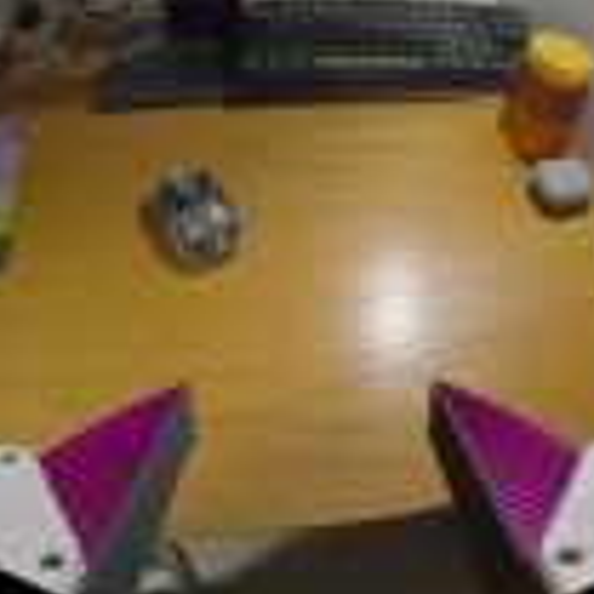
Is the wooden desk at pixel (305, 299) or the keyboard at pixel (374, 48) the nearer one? the wooden desk
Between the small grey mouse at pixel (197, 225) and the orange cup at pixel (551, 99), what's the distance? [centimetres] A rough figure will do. around 35 cm
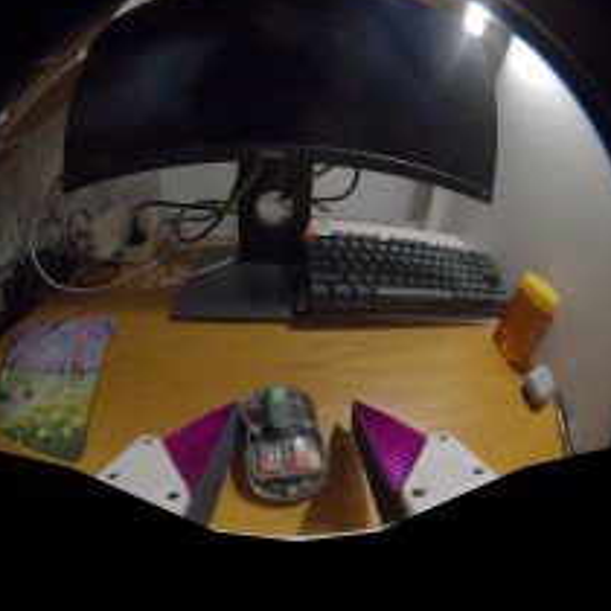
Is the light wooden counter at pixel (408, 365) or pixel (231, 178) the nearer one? the light wooden counter at pixel (408, 365)
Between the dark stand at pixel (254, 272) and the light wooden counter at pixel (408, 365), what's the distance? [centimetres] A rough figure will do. around 24 cm
